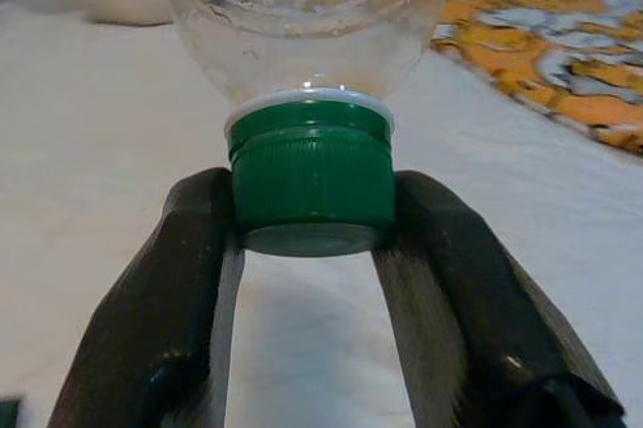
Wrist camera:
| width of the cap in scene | 1.0 in |
